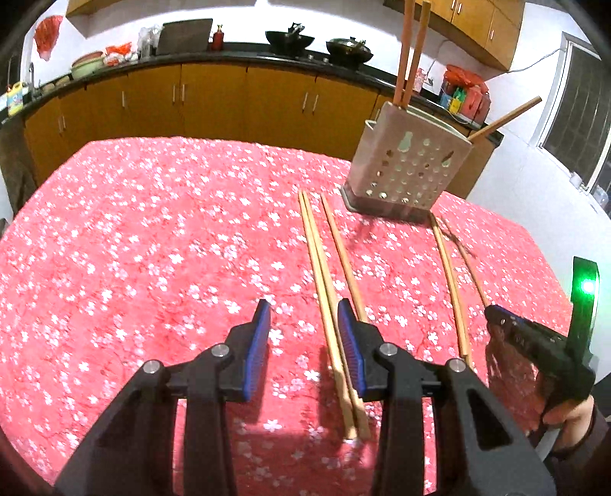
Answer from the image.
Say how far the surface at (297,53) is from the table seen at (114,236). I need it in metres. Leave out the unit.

1.497

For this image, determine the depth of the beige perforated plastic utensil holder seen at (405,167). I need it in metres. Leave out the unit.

0.247

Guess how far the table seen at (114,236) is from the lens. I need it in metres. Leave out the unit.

0.178

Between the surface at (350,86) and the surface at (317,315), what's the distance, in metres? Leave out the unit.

1.336

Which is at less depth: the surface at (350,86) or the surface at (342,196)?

surface at (342,196)

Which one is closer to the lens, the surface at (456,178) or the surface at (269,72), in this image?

surface at (269,72)

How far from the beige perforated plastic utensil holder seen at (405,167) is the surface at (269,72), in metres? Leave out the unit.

1.158

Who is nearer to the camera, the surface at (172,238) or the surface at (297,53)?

surface at (172,238)

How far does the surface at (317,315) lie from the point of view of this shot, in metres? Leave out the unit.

0.181

